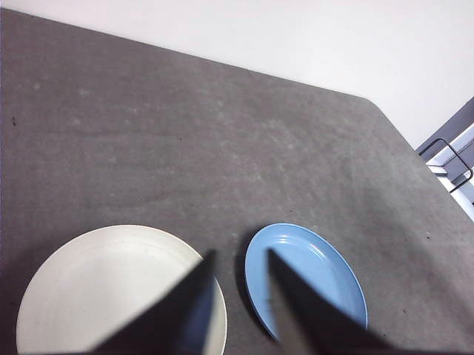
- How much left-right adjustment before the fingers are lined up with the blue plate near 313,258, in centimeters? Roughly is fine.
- Looks like 11 centimeters to the right.
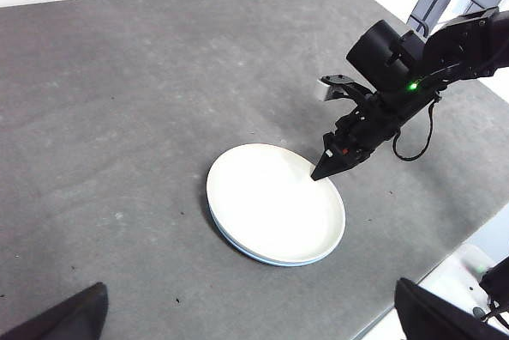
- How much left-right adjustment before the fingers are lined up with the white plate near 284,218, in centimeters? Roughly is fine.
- Looks like 4 centimeters to the right.
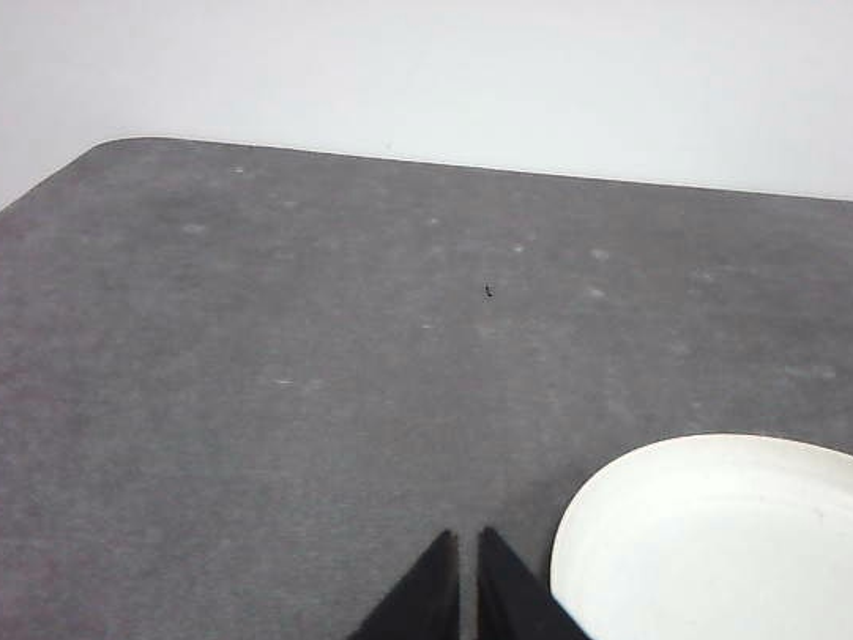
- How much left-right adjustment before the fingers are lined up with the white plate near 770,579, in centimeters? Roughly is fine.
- Looks like 12 centimeters to the right.
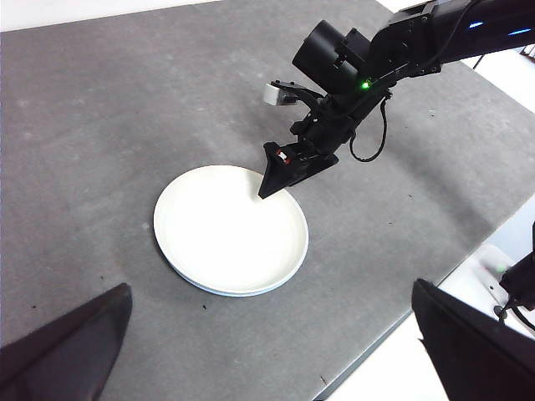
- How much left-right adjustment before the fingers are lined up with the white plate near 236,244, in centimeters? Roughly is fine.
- Looks like 5 centimeters to the left.
